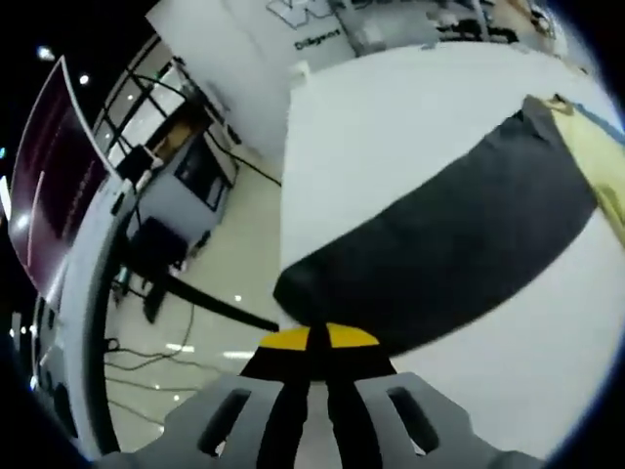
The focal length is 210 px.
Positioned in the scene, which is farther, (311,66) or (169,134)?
(311,66)

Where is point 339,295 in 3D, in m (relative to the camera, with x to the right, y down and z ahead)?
(0.014, 0.039, 0.129)

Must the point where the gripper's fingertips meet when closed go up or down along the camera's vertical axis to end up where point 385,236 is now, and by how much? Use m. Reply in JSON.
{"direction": "up", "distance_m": 0.049}

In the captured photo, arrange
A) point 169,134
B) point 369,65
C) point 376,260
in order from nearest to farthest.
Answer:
point 376,260 < point 369,65 < point 169,134

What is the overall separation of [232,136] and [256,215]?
1192 millimetres

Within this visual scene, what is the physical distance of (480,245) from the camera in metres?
0.104

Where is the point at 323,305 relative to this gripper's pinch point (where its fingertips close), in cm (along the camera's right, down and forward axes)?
(0.7, -0.5, 0.5)

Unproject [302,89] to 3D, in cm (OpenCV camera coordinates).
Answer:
(-4.6, -45.7, 53.8)

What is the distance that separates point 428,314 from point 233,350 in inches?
50.28

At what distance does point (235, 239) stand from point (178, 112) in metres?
2.132

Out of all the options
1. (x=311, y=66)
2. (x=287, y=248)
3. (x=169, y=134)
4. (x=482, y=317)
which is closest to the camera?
(x=482, y=317)

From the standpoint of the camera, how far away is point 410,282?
0.379ft

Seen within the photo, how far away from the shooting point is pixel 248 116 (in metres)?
1.985

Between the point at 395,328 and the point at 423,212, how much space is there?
0.277 feet

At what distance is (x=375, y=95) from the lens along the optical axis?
29.5 centimetres

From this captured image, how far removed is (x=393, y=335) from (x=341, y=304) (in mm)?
38

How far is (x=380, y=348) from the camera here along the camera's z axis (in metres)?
0.080

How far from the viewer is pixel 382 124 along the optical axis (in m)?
0.230

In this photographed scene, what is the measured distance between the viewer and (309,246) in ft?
0.566

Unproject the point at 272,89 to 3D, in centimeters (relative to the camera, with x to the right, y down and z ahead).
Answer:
(-48.0, -159.2, 183.9)

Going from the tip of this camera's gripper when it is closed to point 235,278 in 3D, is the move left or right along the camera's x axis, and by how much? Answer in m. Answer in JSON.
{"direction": "left", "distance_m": 0.576}

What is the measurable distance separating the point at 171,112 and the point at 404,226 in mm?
3498

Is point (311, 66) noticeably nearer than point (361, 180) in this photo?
No

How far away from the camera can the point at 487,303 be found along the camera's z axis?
8.6 cm

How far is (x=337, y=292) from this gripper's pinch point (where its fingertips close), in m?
0.022

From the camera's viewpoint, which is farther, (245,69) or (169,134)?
(245,69)

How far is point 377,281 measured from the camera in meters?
0.124
